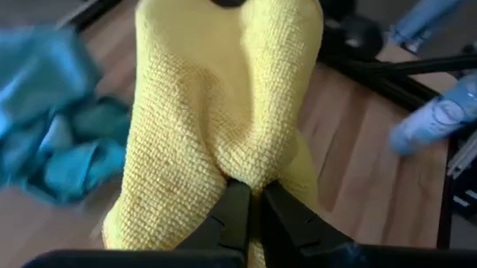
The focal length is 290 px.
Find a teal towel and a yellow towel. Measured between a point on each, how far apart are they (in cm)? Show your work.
Teal towel: at (35, 134), depth ≈ 30.1 cm
Yellow towel: at (183, 151), depth ≈ 10.5 cm
Offset across the image ≈ 18.8 cm
Depth offset = 30.1 - 10.5 = 19.6 cm
Straight-line distance = sqrt(offset across the image^2 + depth offset^2) = sqrt(18.8^2 + 19.6^2) = 27.2 cm
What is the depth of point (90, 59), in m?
0.360
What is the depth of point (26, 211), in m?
0.376
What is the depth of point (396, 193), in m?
0.508
